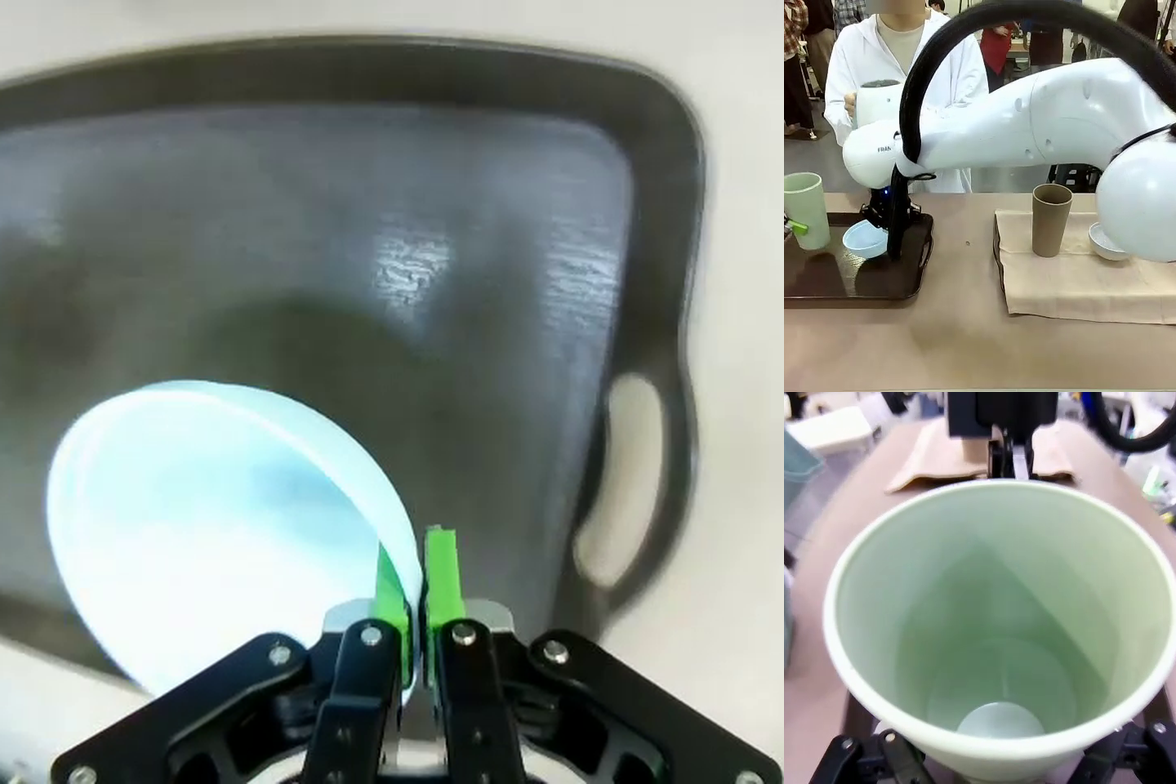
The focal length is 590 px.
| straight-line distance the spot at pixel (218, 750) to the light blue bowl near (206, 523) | 3.5 inches. |
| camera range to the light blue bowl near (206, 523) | 6.6 inches. |
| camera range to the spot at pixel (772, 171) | 6.7 inches. |
